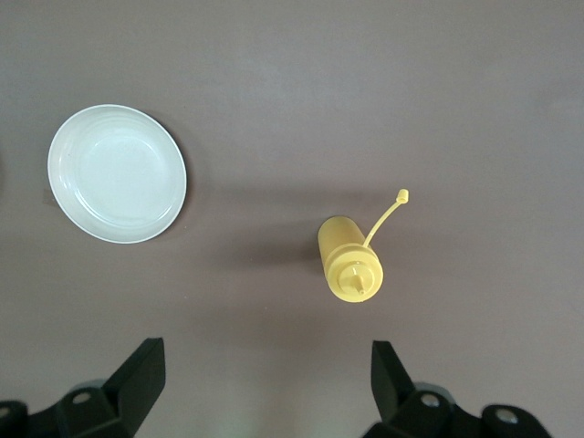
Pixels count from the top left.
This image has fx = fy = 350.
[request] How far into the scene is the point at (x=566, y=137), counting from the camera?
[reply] Maybe 50.7cm.
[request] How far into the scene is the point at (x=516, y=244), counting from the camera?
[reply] Maybe 54.6cm.
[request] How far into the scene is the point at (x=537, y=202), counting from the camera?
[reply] Maybe 53.0cm.
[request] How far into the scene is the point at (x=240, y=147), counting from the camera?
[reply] Maybe 51.4cm.
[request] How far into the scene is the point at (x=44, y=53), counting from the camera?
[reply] Maybe 48.7cm.
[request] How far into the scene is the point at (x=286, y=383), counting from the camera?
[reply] Maybe 60.9cm.
